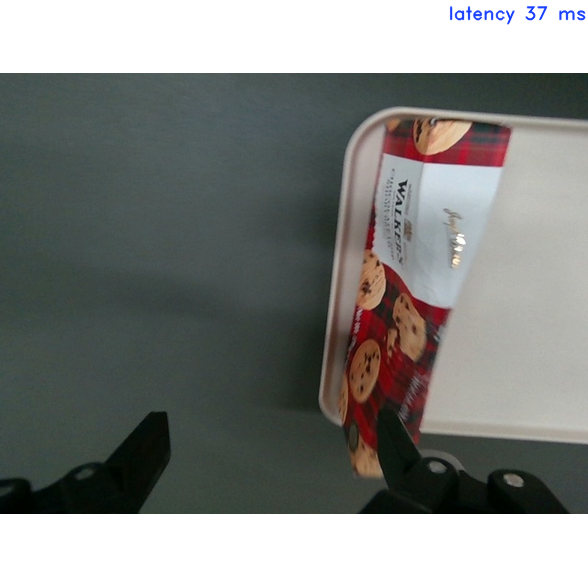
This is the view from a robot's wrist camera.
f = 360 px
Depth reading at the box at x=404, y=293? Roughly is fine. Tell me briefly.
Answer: Around 22 cm.
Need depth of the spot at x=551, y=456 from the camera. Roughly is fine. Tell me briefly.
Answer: Roughly 35 cm from the viewpoint.
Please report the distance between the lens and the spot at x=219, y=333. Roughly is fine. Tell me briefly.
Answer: I'd say 31 cm.
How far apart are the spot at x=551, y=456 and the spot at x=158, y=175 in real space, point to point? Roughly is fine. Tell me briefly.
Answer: 44 cm
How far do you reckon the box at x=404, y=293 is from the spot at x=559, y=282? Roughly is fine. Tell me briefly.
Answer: Straight line: 16 cm.
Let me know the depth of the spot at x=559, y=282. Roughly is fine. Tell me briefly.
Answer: The depth is 28 cm.
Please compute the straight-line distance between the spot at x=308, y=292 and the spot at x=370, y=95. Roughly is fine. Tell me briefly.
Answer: Around 15 cm.
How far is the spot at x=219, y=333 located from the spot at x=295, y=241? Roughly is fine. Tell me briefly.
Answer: It comes to 11 cm.
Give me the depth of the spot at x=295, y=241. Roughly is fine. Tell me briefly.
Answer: Depth: 28 cm.
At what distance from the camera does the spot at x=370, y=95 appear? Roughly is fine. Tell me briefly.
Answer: I'd say 24 cm.
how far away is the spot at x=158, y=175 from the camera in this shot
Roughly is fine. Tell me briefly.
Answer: 26 cm or so.
